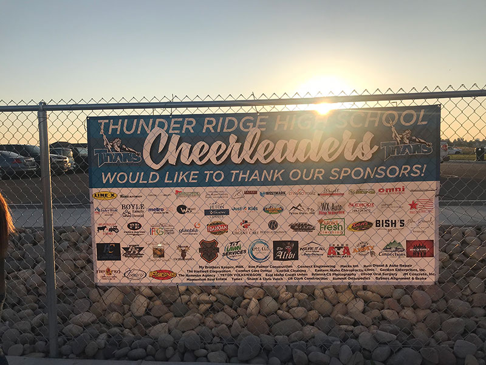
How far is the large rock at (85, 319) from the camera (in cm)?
442.6
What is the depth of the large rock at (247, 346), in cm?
370.7
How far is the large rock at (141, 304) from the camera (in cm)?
460.5
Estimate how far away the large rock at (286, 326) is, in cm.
422.7
